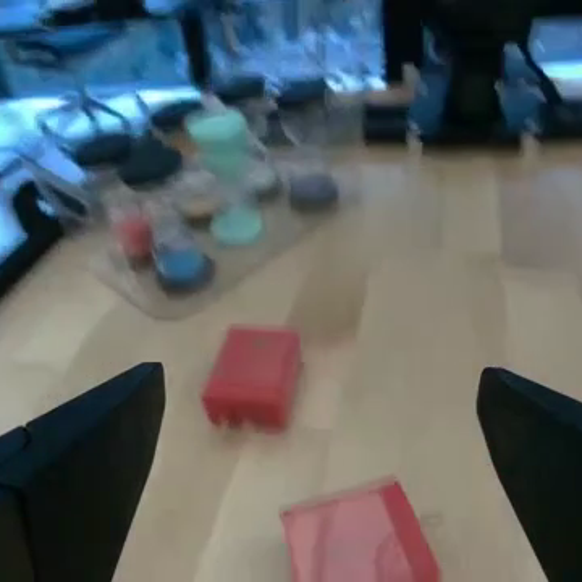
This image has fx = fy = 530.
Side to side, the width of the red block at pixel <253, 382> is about 1.9 inches.
